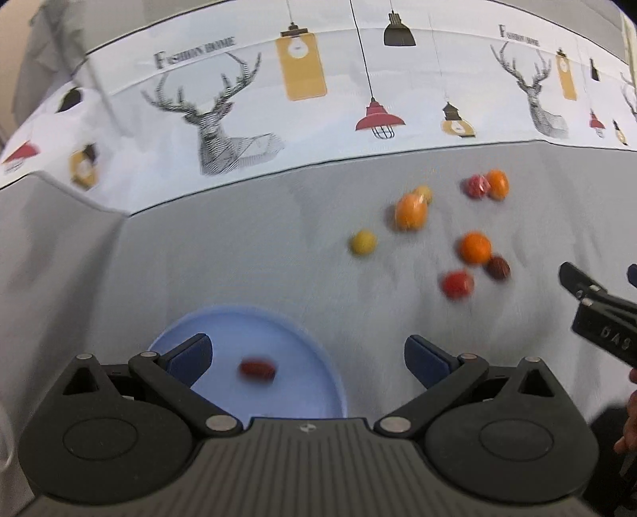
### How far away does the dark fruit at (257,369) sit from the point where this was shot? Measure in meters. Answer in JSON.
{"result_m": 0.243}

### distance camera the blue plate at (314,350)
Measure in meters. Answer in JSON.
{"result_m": 0.241}

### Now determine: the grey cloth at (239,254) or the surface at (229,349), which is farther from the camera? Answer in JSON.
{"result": "grey cloth at (239,254)"}

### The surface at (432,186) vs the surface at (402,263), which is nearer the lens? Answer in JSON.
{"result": "surface at (402,263)"}

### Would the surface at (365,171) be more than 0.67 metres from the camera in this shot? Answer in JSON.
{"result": false}

